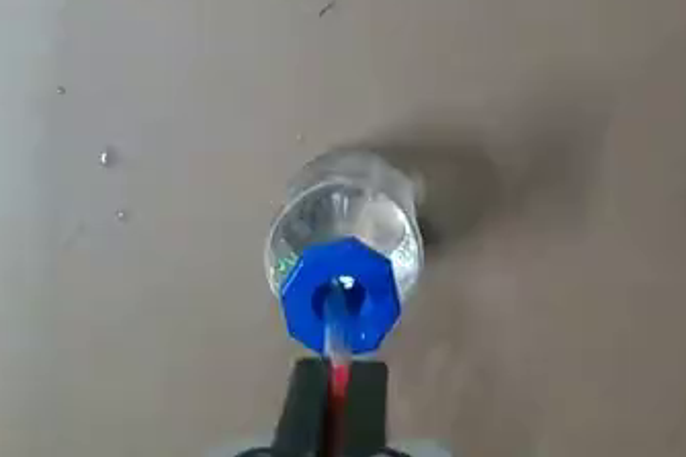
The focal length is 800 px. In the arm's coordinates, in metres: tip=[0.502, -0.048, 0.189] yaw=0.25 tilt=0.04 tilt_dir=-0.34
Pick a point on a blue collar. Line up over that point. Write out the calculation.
Blue collar: pixel (340, 296)
Spot straight below the gripper: (350, 268)
Offset right in the image ≈ -0.003 m
Offset up in the image ≈ -0.009 m
Image right, in the arm's axes = (cos(yaw), sin(yaw)) = (cos(0.25), sin(0.25)) = (0.969, 0.247)
Image up, in the arm's axes = (-sin(yaw), cos(yaw)) = (-0.247, 0.969)
Move = offset right * image right + offset up * image up = -0.003 * (0.969, 0.247) + (-0.009) * (-0.247, 0.969) = (-0.001, -0.009) m
Target = tip + move = (0.502, -0.048) + (-0.001, -0.009) = (0.501, -0.057) m
Distance to move = sqrt((-0.001)^2 + (-0.009)^2) = 0.009 m
Already lined up (within 0.02 m)? 0.009 < 0.02, so yes
